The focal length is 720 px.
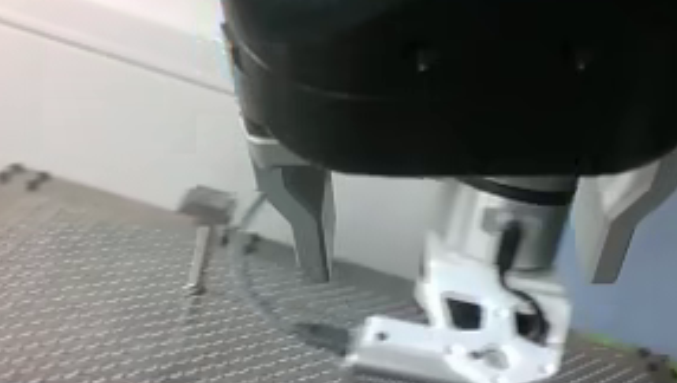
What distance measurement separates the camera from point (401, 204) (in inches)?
48.89

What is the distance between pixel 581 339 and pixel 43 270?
0.593 metres

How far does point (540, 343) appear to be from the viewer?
329mm

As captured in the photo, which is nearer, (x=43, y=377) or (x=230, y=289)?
(x=43, y=377)

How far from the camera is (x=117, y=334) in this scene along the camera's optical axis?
0.622 metres

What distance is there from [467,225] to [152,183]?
1.078 m

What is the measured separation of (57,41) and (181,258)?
692 mm

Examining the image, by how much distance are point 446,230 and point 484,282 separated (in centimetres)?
3.9

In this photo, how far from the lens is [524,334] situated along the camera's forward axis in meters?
0.336

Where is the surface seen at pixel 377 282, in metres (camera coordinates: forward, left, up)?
(0.837, -0.046, -0.107)

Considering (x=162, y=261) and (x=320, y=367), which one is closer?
(x=320, y=367)

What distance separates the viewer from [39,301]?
63.6 centimetres

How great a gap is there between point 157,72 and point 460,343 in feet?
3.482

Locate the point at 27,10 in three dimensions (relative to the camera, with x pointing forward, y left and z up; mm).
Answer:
(1282, 518, 301)

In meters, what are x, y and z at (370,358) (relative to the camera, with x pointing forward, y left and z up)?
(0.322, -0.014, -0.076)

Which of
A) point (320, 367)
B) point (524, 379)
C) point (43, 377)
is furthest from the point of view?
point (320, 367)

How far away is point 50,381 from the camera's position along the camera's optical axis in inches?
21.63

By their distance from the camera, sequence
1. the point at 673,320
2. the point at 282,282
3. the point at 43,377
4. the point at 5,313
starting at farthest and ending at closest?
the point at 673,320 → the point at 282,282 → the point at 5,313 → the point at 43,377

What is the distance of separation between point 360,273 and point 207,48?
587 mm

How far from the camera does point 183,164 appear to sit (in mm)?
1346

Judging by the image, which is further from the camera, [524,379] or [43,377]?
[43,377]

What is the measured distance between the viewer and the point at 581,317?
0.972m

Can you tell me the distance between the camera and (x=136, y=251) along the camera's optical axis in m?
0.753
